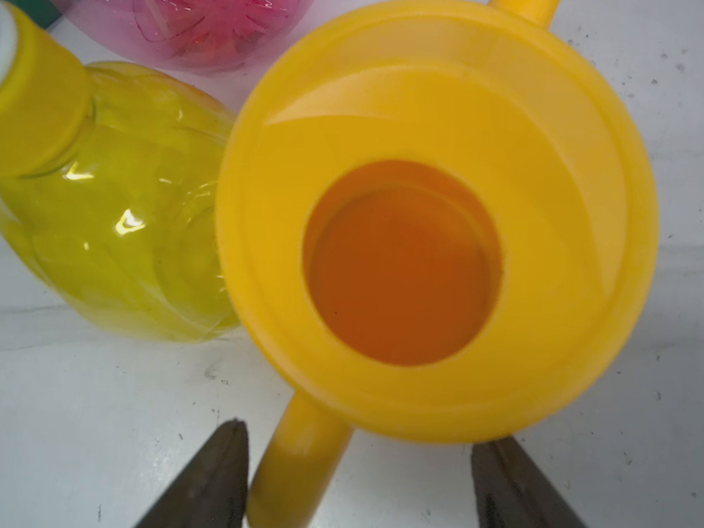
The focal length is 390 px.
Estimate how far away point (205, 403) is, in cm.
18.6
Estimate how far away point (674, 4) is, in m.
0.24
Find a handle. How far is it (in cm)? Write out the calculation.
Pixel: (310, 440)
Edges: (262, 458), (325, 489)
Size in the image = sqrt((325 - 262)**2 + (489 - 458)**2) = 70 px
True size ~ 1.5 cm
Depth = focal length * true size / size in the image = 390 * 1.5 / 70 = 8.4 cm
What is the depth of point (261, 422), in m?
0.18
